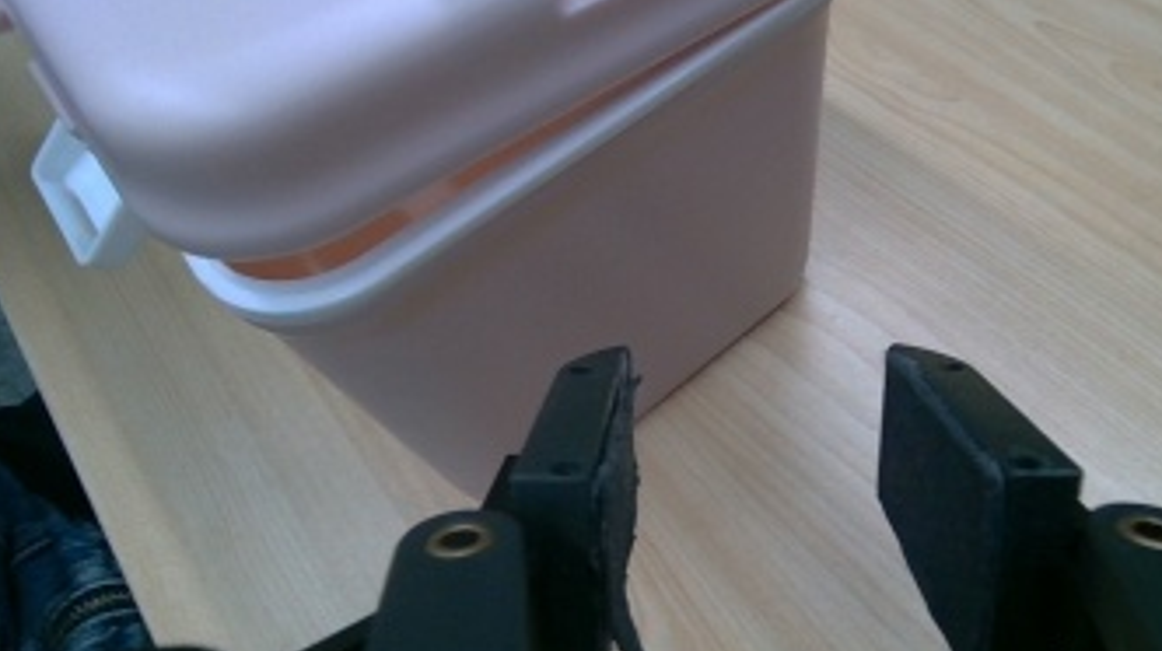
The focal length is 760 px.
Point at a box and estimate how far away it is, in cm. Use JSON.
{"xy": [463, 152], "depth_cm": 13.7}
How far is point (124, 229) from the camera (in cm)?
18.4
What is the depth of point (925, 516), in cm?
9.0
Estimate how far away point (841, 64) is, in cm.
33.8
